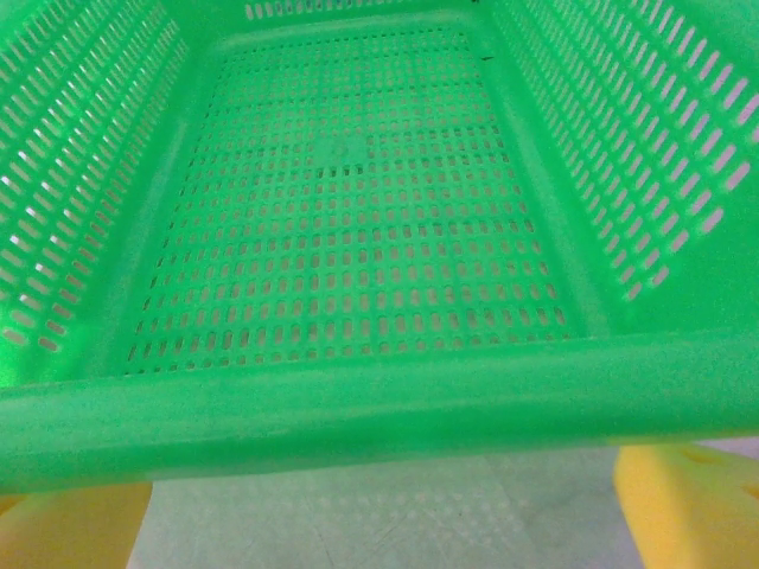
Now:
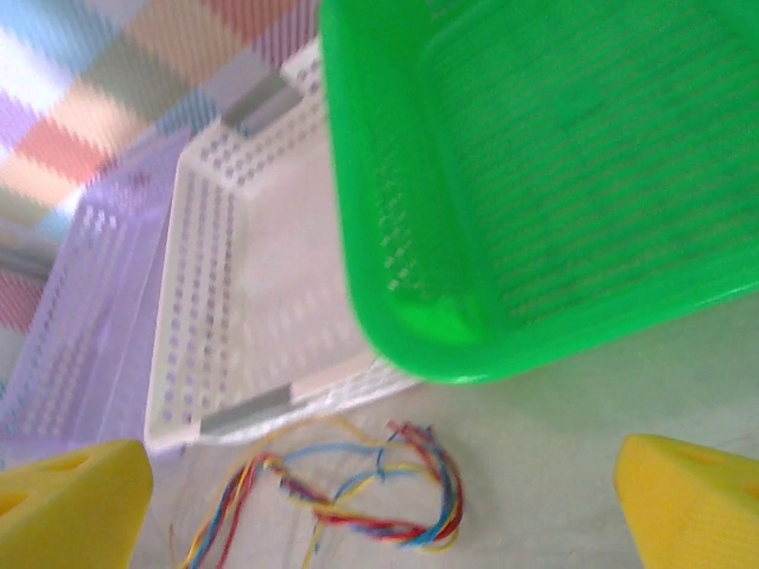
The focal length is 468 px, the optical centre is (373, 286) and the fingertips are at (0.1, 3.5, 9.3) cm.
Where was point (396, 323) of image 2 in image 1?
out of view
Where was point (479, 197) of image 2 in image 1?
[180, 215]
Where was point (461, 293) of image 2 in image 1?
[62, 321]
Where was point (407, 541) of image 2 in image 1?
out of view
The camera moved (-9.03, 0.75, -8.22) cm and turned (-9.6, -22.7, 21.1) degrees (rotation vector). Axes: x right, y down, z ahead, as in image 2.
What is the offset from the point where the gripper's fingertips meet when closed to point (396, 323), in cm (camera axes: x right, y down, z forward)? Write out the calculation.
Match in image 1: out of view, so can't triangulate
Estimated depth ≈ 21.6 cm
Right of the camera = (x − centre x) × depth ÷ focal length = (396 − 373) × 21.6 ÷ 468 = 1.1 cm
Down from the camera = (y − centre y) × depth ÷ focal length = (323 − 286) × 21.6 ÷ 468 = 1.7 cm
From the fingertips = (right, down, depth) − fingertips = (1.1, 1.7, 21.6) − (0.1, 3.5, 9.3) = (1.0, -1.8, 12.3) cm
Between the fingers? no
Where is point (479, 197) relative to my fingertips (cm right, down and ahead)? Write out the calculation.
Match in image 1: (180, 215)
Lens distortion: small
Without the rotation = (180, 215) rotated by (9.6, 22.7, -21.1) degrees = (344, 181)
Shift in x = 344 − 479 = -135 px
Pixels from centre = 344 − 373 = -29 px
Depth = (focal length × move right − pixels from centre × move ahead) ÷ shift = (468 × (-9.03) − (-29) × (-8.22)) ÷ (-135) = (-4226.04 − 238.38) ÷ (-135) = -4464.42 ÷ (-135) = 33.1 cm
Right of the camera = (x − centre x) × depth ÷ focal length = (479 − 373) × 33.1 ÷ 468 = 7.5 cm
Down from the camera = (y − centre y) × depth ÷ focal length = (197 − 286) × 33.1 ÷ 468 = -6.3 cm
From the fingertips = (right, down, depth) − fingertips = (7.5, -6.3, 33.1) − (0.1, 3.5, 9.3) = (7.4, -9.8, 23.8) cm
Between the fingers? no
